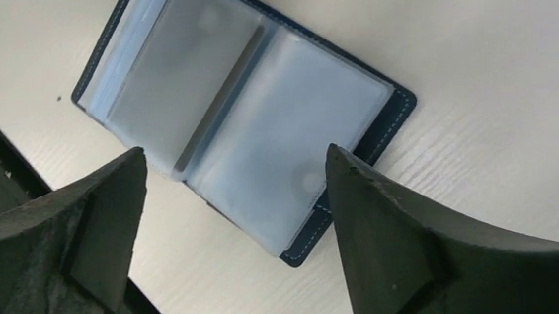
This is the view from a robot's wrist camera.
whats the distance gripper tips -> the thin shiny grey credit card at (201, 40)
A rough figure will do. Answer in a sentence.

The Euclidean distance from the gripper fingertips to the thin shiny grey credit card at (201, 40) is 7 cm.

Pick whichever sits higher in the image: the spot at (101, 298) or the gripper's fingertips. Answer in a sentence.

In the image, the gripper's fingertips appear higher than the spot at (101, 298).

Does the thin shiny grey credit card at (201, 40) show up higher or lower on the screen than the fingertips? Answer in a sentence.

In the photo, the thin shiny grey credit card at (201, 40) appears higher than the fingertips.

